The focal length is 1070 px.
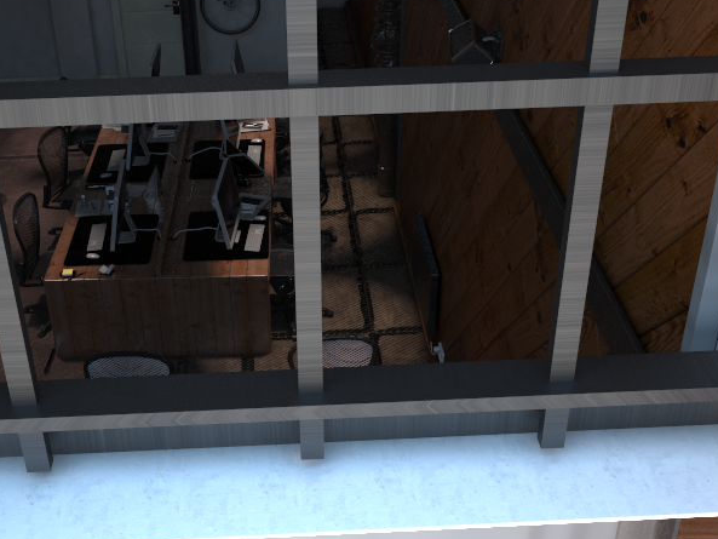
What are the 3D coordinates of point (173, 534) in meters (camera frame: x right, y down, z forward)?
(-0.45, 0.64, 2.54)

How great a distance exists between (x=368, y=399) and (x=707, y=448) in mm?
929

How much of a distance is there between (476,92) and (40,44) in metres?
12.3

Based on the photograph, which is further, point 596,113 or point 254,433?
point 254,433

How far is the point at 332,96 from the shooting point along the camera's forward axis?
2217 mm

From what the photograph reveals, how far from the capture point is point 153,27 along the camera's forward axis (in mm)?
13566

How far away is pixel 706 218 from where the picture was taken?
319 centimetres

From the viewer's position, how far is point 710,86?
2283 millimetres

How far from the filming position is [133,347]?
28.1 feet

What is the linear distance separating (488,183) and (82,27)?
28.0 ft

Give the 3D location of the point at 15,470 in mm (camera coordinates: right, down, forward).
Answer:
(-896, 523, 2734)

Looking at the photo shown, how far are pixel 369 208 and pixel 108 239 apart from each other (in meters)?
3.04

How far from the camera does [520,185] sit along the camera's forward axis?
5533mm

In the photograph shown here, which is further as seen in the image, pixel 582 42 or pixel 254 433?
pixel 582 42

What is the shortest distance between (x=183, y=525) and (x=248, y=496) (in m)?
0.18

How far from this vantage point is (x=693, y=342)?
3.08 metres

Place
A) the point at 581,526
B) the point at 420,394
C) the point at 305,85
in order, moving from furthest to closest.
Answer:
the point at 581,526, the point at 420,394, the point at 305,85

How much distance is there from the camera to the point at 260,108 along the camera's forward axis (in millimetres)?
2217

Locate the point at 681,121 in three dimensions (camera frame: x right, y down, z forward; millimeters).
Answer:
(980, -448, 3358)

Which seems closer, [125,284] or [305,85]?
[305,85]

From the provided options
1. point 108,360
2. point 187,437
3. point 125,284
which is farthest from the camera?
point 125,284

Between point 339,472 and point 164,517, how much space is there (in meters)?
0.46

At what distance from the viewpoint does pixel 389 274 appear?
975 cm
